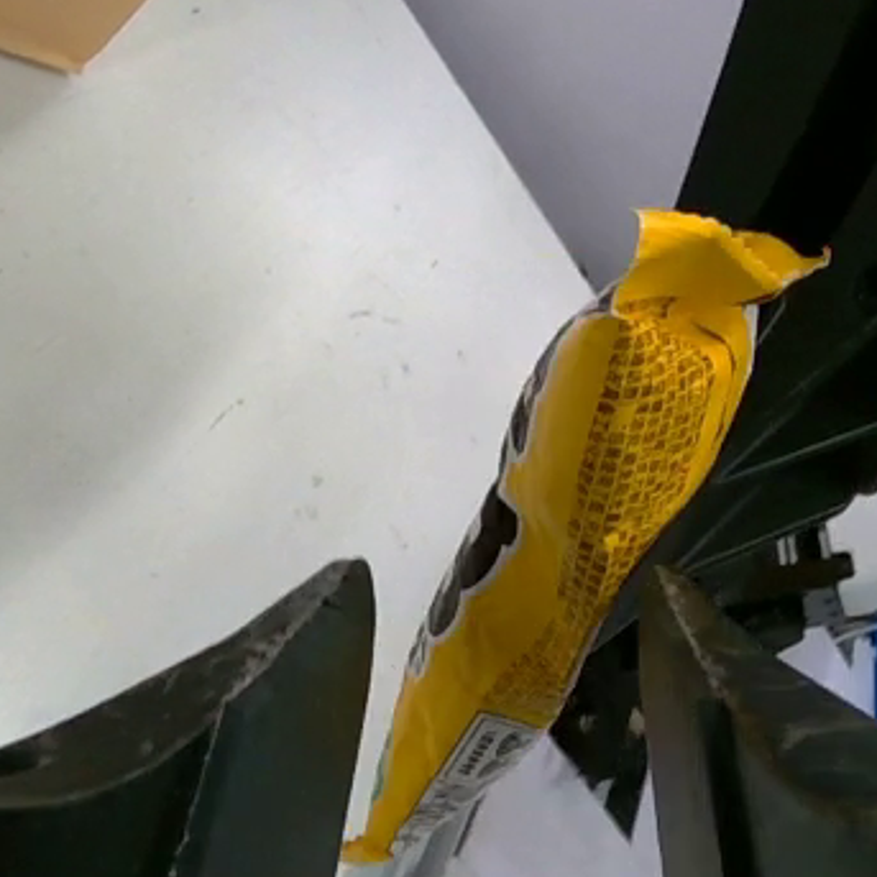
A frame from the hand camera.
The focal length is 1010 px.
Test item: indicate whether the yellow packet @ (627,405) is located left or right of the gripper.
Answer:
right
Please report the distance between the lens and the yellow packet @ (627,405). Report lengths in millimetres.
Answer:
122 millimetres
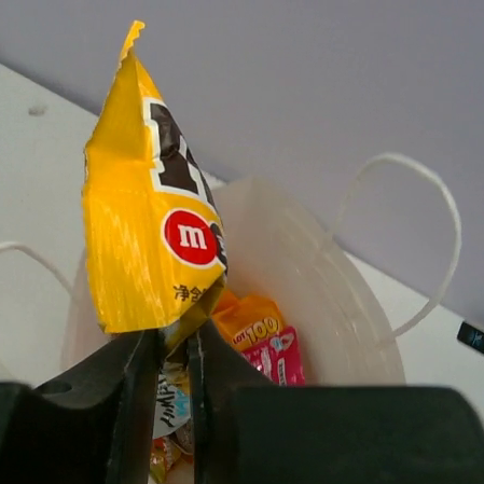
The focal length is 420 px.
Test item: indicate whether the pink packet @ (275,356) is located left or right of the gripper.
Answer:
right
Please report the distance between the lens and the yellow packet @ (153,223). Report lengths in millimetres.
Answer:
105 millimetres
